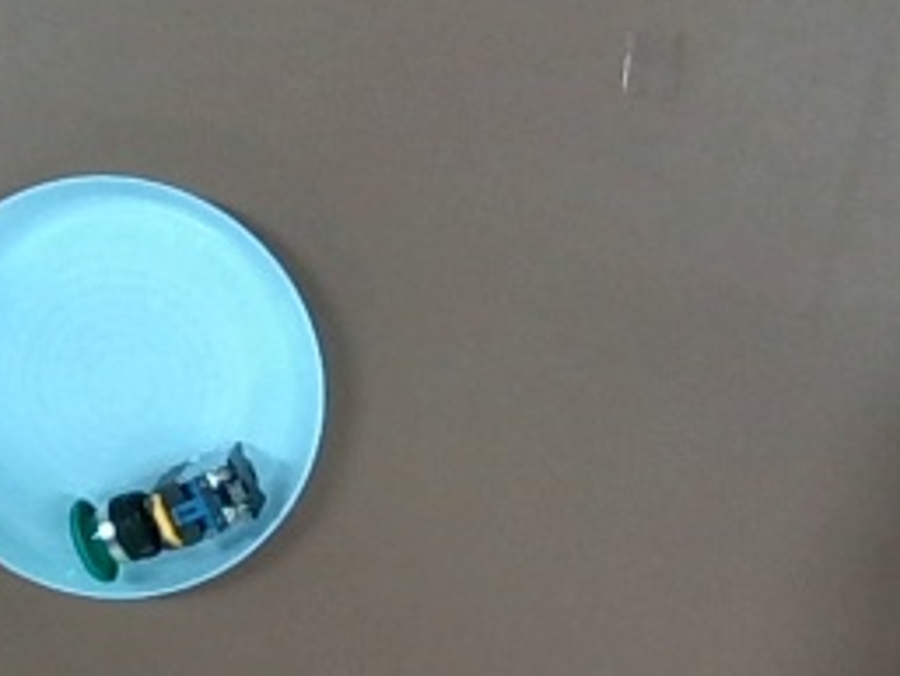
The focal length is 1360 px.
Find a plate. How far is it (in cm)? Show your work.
Location: (106, 334)
Edge pixels: (112, 176), (112, 597)
Size in pixels = 597 - 176 = 421 px
Physical size: about 18.2 cm
Depth = focal length * physical size / size in pixels = 1360 * 18.2 / 421 = 58.8 cm
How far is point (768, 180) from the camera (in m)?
0.585
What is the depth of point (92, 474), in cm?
60.5
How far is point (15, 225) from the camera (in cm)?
58.5
